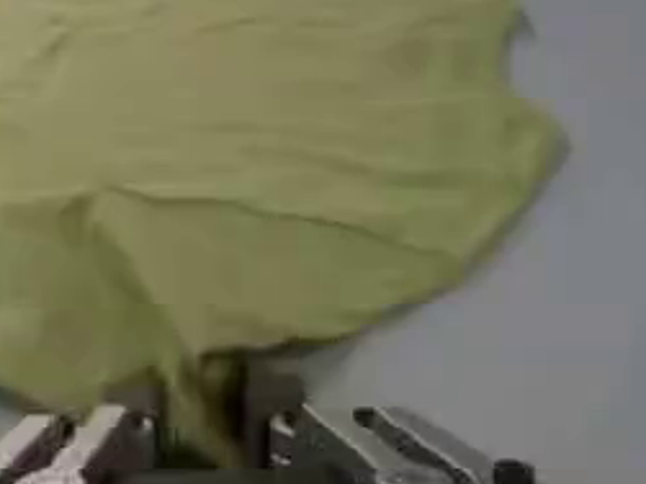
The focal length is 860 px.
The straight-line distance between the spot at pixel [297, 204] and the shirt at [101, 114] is 106 mm.
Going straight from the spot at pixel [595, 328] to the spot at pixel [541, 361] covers 26 mm.
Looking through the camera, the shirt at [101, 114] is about 355 mm away.
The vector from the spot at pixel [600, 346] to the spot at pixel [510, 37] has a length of 233 mm.
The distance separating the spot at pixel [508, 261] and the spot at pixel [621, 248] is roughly 41 mm.
